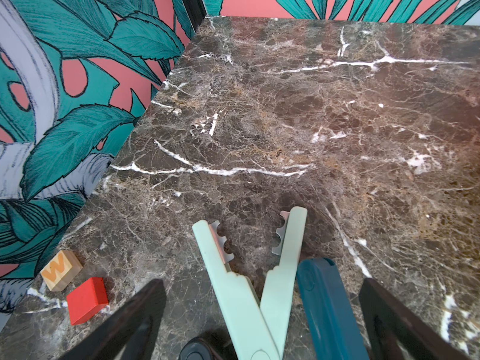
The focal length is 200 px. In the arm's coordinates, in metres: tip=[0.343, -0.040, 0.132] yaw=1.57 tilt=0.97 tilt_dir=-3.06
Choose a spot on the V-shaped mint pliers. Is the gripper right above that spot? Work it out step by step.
V-shaped mint pliers: at (248, 289)
Spot straight below the gripper: (273, 289)
Gap right in the picture ≈ -0.023 m
Gap up in the picture ≈ 0.000 m
Picture right, in the arm's axes = (cos(yaw), sin(yaw)) = (cos(1.57), sin(1.57)) = (0.001, 1.000)
Picture up, in the arm's axes = (-sin(yaw), cos(yaw)) = (-1.000, 0.001)
Move = gap right * picture right + gap up * picture up = -0.023 * (0.001, 1.000) + 0.000 * (-1.000, 0.001) = (0.000, -0.023) m
Goal = tip + move = (0.343, -0.040) + (0.000, -0.023) = (0.343, -0.063) m
Distance to move = sqrt(0.000^2 + (-0.023)^2) = 0.023 m
Lined up (within 0.02 m)? 0.023 >= 0.02, so no
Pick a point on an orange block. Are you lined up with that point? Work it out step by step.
Orange block: at (61, 270)
Spot straight below the gripper: (273, 289)
Gap right in the picture ≈ -0.239 m
Gap up in the picture ≈ 0.019 m
Picture right, in the arm's axes = (cos(yaw), sin(yaw)) = (cos(1.57), sin(1.57)) = (0.001, 1.000)
Picture up, in the arm's axes = (-sin(yaw), cos(yaw)) = (-1.000, 0.001)
Move = gap right * picture right + gap up * picture up = -0.239 * (0.001, 1.000) + 0.019 * (-1.000, 0.001) = (-0.019, -0.239) m
Goal = tip + move = (0.343, -0.040) + (-0.019, -0.239) = (0.324, -0.279) m
Distance to move = sqrt((-0.019)^2 + (-0.239)^2) = 0.240 m
Lined up (within 0.02 m)? 0.240 >= 0.02, so no
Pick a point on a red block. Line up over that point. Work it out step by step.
Red block: at (86, 298)
Spot straight below the gripper: (273, 289)
Gap right in the picture ≈ -0.195 m
Gap up in the picture ≈ -0.007 m
Picture right, in the arm's axes = (cos(yaw), sin(yaw)) = (cos(1.57), sin(1.57)) = (0.001, 1.000)
Picture up, in the arm's axes = (-sin(yaw), cos(yaw)) = (-1.000, 0.001)
Move = gap right * picture right + gap up * picture up = -0.195 * (0.001, 1.000) + (-0.007) * (-1.000, 0.001) = (0.007, -0.195) m
Goal = tip + move = (0.343, -0.040) + (0.007, -0.195) = (0.350, -0.235) m
Distance to move = sqrt(0.007^2 + (-0.195)^2) = 0.195 m
Lined up to begin with (within 0.02 m)? 0.195 >= 0.02, so no
